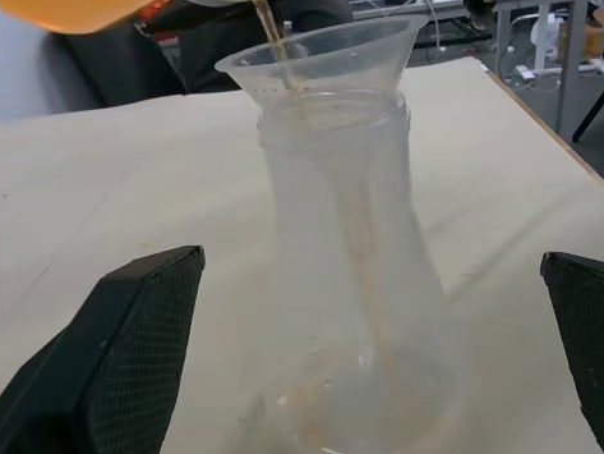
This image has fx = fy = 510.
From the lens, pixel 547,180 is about 36 cm away.
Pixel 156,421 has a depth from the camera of 8 cm.
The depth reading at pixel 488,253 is 29 cm.
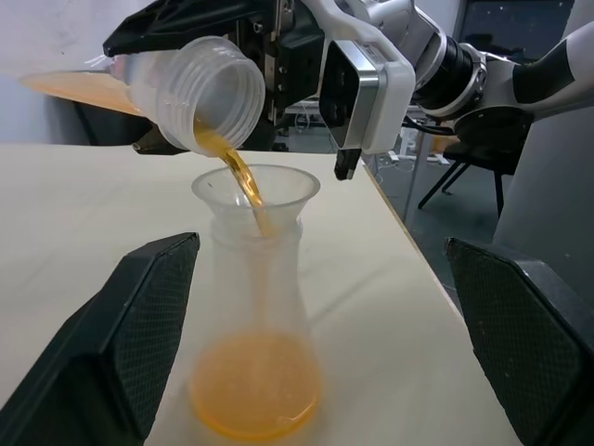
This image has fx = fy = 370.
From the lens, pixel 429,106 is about 31 cm away.
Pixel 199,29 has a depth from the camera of 13 cm.
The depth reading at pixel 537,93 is 29 cm.
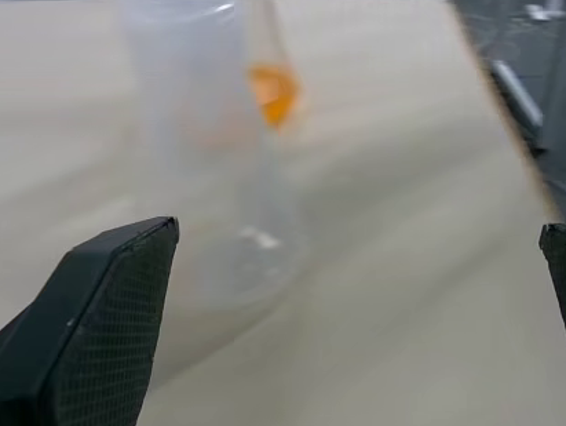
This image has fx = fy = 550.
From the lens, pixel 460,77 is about 43 cm away.
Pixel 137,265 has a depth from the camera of 8 cm.
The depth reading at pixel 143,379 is 8 cm.
